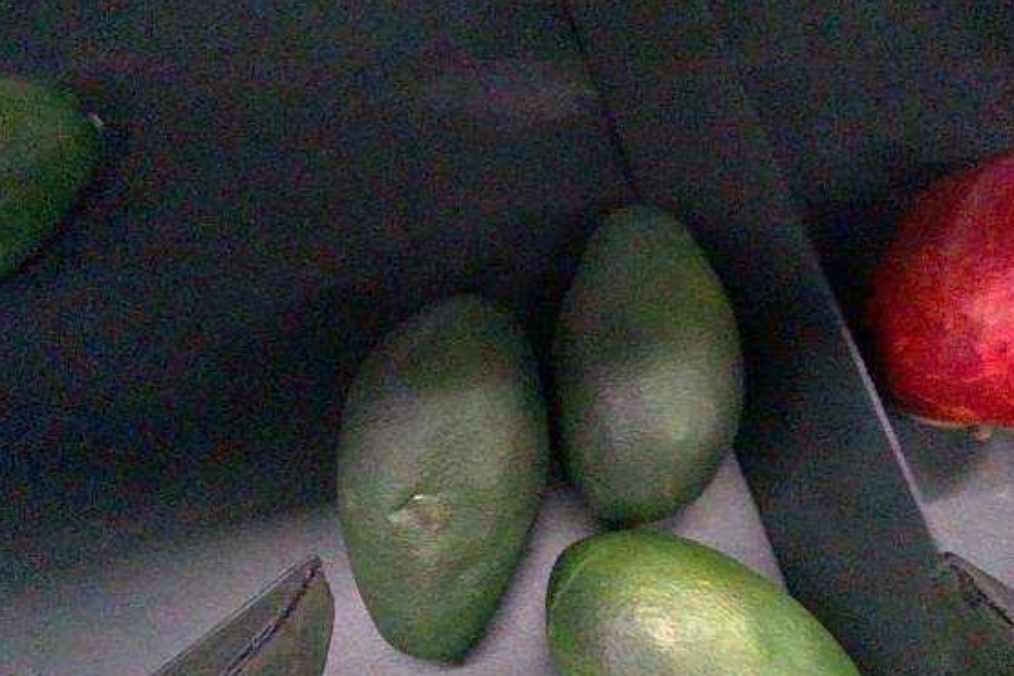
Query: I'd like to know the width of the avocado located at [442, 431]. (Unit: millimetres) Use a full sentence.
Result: Side to side, the width of the avocado located at [442, 431] is about 55 mm.
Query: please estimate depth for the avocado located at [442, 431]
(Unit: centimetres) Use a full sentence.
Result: Measured from the camera, the avocado located at [442, 431] is 18.2 cm away.
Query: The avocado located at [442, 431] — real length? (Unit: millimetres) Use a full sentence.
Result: Measured end to end, the avocado located at [442, 431] is approximately 97 mm.
